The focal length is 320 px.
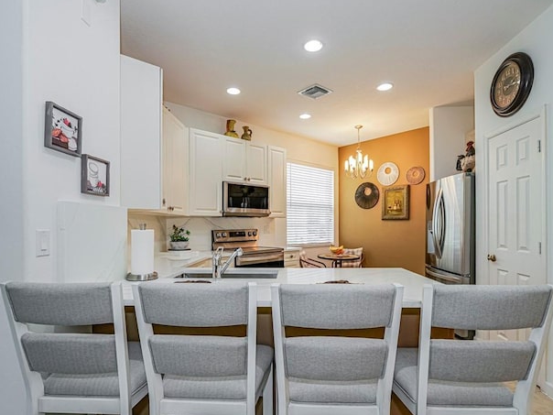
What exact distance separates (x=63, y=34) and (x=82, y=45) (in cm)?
16

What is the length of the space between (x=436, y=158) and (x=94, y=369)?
4100mm

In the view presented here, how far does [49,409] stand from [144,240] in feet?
3.21

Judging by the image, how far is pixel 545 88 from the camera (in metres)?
2.30

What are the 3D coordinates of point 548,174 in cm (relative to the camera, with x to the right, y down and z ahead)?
(190, -23, 225)

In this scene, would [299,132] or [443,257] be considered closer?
[443,257]

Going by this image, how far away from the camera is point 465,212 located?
10.4ft

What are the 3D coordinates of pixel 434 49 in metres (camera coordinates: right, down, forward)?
(1.36, -1.36, 2.78)

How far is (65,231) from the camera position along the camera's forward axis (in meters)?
1.55

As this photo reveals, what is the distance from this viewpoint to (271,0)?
217cm

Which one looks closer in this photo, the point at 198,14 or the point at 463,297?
the point at 463,297

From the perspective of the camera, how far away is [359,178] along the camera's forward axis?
591 cm

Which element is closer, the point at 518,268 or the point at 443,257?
the point at 518,268

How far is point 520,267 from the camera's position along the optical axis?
100 inches

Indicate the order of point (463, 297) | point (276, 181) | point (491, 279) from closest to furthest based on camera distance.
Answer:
point (463, 297)
point (491, 279)
point (276, 181)

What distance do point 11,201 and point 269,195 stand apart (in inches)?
139

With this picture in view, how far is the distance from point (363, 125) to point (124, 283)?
13.6ft

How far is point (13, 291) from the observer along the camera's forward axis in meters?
1.11

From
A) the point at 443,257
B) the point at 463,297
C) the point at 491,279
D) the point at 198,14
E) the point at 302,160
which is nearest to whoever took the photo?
the point at 463,297

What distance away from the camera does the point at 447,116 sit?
162 inches

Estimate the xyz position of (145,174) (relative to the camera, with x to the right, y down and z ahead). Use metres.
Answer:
(-0.97, -0.24, 2.38)

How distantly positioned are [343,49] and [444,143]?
2097 millimetres

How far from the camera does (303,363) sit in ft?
3.71
